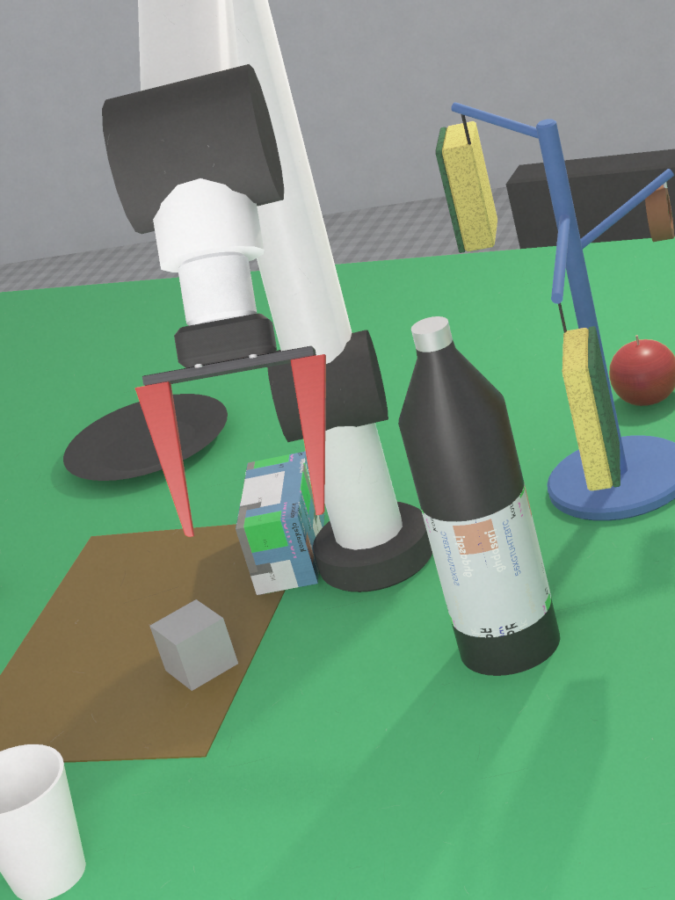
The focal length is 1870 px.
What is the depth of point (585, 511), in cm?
175.7
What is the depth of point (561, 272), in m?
1.559
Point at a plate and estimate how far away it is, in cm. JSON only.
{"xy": [132, 443], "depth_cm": 215.1}
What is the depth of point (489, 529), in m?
1.514
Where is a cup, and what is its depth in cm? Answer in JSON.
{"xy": [38, 826], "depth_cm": 143.3}
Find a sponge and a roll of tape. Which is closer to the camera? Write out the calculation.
Sponge: at (591, 408), depth ≈ 149.9 cm
Roll of tape: at (660, 214), depth ≈ 169.8 cm
Compare the depths: 149.9 < 169.8
Answer: sponge
